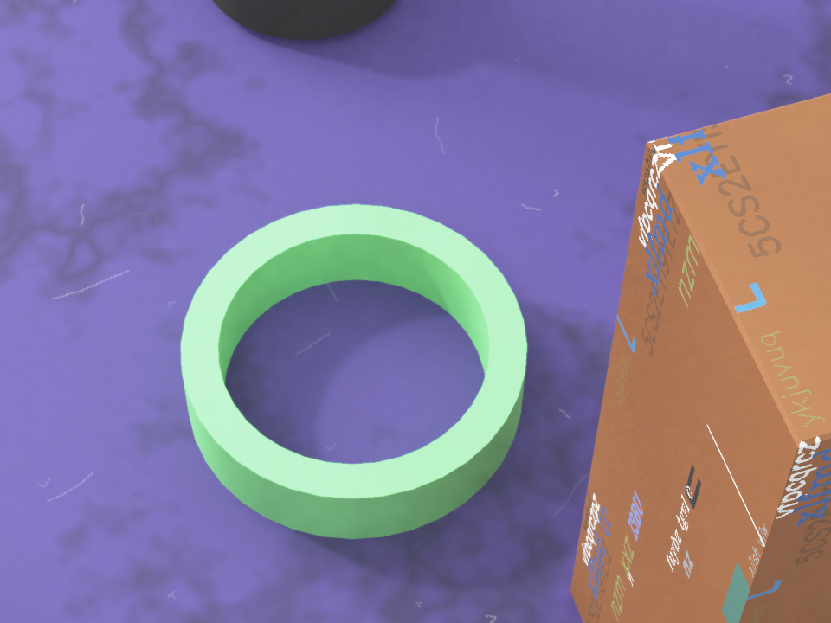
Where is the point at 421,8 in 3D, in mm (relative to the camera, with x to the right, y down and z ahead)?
(2, -99, 678)

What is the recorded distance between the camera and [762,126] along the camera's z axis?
1.305 ft

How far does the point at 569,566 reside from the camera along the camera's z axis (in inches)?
22.39

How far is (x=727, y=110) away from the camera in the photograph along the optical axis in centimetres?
65.6

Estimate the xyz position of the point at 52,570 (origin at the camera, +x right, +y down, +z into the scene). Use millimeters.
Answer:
(-99, 71, 566)

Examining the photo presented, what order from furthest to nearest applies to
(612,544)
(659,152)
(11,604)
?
(11,604), (612,544), (659,152)

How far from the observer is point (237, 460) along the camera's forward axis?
0.56 m

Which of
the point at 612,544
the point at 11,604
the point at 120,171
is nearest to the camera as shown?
the point at 612,544

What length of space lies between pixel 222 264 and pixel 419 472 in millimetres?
88

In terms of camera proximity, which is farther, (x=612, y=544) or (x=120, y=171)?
(x=120, y=171)

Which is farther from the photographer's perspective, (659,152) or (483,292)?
(483,292)

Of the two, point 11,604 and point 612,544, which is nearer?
point 612,544

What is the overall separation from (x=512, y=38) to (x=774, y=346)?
317 millimetres

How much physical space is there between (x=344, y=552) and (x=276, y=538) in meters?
0.02

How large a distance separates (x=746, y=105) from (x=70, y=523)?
9.86 inches

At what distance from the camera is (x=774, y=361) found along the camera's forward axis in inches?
14.53

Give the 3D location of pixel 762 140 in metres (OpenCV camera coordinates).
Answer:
(0.066, -0.033, 0.396)

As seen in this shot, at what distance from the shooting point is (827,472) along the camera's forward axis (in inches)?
14.68

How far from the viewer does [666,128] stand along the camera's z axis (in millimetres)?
652

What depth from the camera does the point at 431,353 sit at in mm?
606

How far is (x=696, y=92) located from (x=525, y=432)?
13.8 cm

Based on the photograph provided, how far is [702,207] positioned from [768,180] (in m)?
0.01

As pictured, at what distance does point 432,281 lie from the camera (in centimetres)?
60.7
